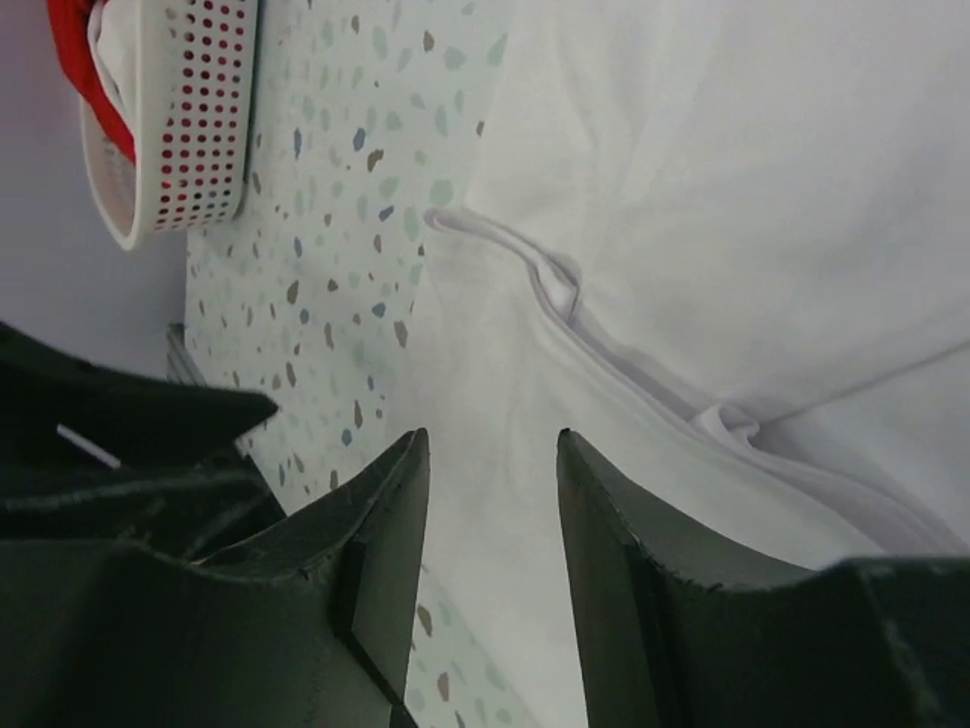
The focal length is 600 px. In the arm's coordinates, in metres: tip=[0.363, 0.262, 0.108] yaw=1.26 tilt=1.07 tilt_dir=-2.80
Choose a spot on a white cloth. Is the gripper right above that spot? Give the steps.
White cloth: at (109, 64)
Where the gripper would land: (691, 405)
Gap right in the image ≈ -0.382 m
Gap up in the image ≈ 0.203 m
Image right, in the arm's axes = (cos(yaw), sin(yaw)) = (cos(1.26), sin(1.26)) = (0.306, 0.952)
Image up, in the arm's axes = (-sin(yaw), cos(yaw)) = (-0.952, 0.306)
Move = gap right × image right + gap up × image up = -0.382 × (0.306, 0.952) + 0.203 × (-0.952, 0.306) = (-0.310, -0.302) m
New position = tip + move = (0.363, 0.262) + (-0.310, -0.302) = (0.053, -0.040) m
Length of the move = √((-0.310)² + (-0.302)²) = 0.433 m
Lined up (within 0.02 m)? 0.433 ≥ 0.02, so no
